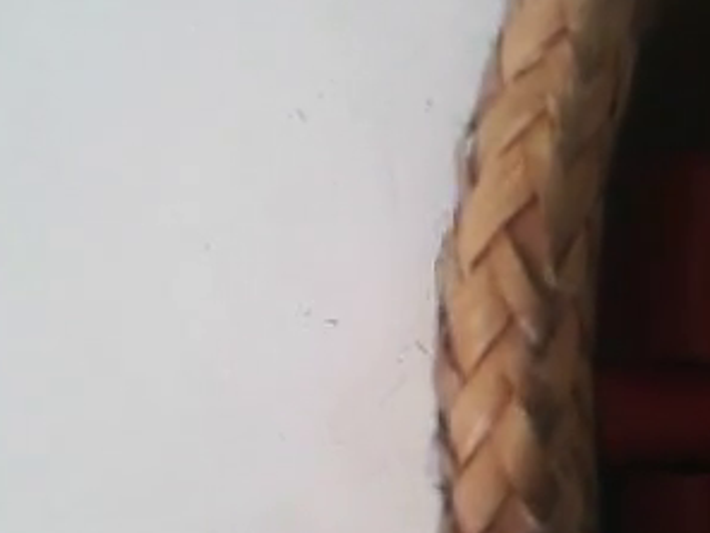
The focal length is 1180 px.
> How far away does the spot at x=212, y=284 sit from the point where this was shot?
From the lens, the spot at x=212, y=284 is about 0.349 m away.
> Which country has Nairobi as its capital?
Kenya
> Tell me the distance from the viewpoint to the spot at x=327, y=118.
Along the camera's viewing axis, the spot at x=327, y=118 is 0.363 m out.
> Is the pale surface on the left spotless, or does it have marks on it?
It has a few small dark marks
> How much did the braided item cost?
The photo doesn't show its price, so I can't tell.
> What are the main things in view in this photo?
A tan braided strip, a pale surface, dark red shapes
> If I'm looking through this camera, how far away is the point at x=521, y=282?
The distance between the lens and the point at x=521, y=282 is 0.106 m.
> What distance is the spot at x=706, y=442 from the camera at?
The camera's distance to the spot at x=706, y=442 comes out to 0.326 m.
